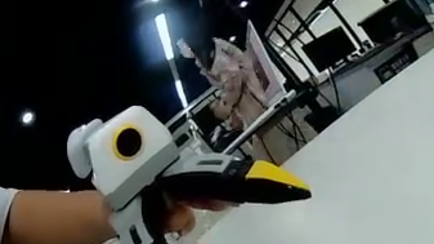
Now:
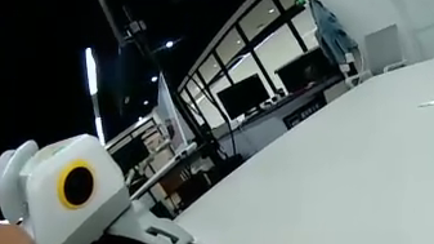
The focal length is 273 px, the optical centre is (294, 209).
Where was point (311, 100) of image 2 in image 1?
[399, 50]
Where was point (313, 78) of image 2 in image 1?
[400, 28]
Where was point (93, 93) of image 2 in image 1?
[170, 58]
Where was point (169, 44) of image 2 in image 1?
[243, 4]
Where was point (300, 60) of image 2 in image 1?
[383, 11]
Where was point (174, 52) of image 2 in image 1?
[250, 9]
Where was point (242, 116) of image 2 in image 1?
[330, 69]
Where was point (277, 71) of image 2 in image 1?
[360, 23]
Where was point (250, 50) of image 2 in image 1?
[328, 5]
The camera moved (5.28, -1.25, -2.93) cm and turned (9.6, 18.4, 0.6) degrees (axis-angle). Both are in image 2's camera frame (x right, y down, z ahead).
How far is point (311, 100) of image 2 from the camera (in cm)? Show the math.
Same point in image 1: (399, 50)
Lens distortion: too large to triangulate
Depth ≈ 220.6 cm
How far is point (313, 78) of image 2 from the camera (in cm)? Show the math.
Same point in image 1: (400, 28)
Lens distortion: too large to triangulate
Depth ≈ 237.6 cm
